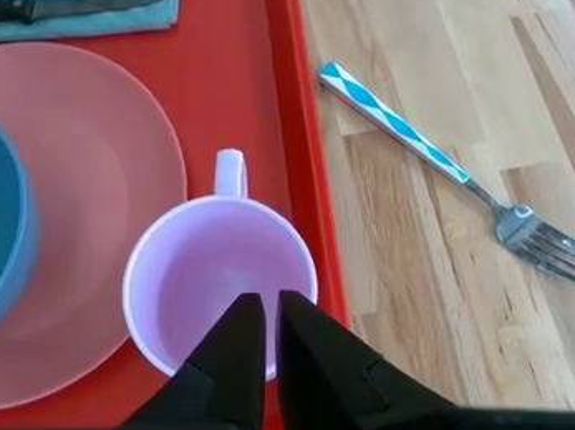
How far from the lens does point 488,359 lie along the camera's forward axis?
12.48 inches

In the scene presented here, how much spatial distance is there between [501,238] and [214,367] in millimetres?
303

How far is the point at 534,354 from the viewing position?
0.318 meters

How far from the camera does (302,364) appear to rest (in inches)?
3.04

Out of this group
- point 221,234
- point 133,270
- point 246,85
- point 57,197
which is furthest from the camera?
point 246,85

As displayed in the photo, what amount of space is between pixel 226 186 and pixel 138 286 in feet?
0.210

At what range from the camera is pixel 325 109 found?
37.2 centimetres

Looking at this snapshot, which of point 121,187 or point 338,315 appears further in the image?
point 121,187

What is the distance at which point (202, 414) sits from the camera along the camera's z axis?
0.058 m

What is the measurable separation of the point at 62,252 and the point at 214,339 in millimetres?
281

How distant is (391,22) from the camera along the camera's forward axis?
1.308 feet

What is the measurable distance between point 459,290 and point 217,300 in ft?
0.466

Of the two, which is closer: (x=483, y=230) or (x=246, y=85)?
(x=483, y=230)

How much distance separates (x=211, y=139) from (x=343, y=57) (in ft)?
0.368

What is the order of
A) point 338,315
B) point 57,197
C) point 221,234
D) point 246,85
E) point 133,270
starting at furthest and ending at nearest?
point 246,85
point 57,197
point 338,315
point 221,234
point 133,270

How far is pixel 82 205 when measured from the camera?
0.339 m

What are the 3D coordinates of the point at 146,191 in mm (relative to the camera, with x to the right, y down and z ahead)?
(-91, -15, 339)

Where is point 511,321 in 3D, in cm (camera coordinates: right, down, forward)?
(12.6, 6.1, 32.5)

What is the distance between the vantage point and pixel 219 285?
31.1cm

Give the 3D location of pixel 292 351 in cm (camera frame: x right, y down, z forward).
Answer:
(0.1, 2.1, 8.3)

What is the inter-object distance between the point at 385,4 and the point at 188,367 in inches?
15.20

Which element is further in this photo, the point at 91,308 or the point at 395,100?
the point at 395,100

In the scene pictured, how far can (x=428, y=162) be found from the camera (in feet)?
1.179
